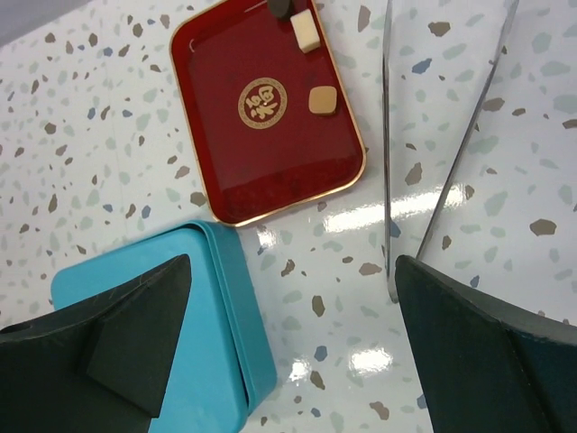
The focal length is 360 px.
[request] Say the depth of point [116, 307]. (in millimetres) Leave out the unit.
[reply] 90
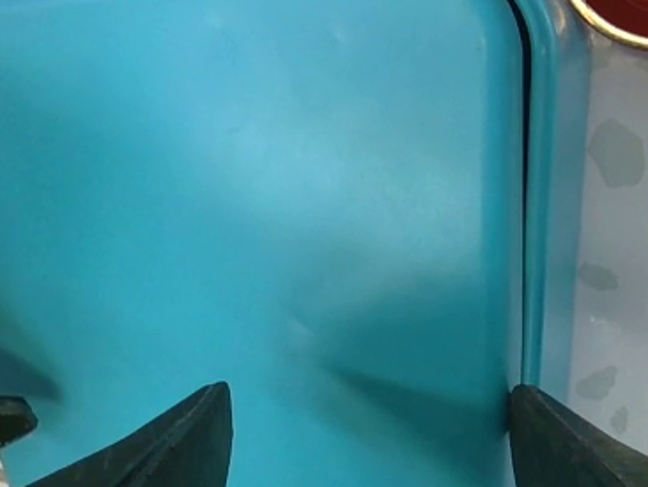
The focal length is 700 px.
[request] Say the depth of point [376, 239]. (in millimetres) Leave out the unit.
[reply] 143
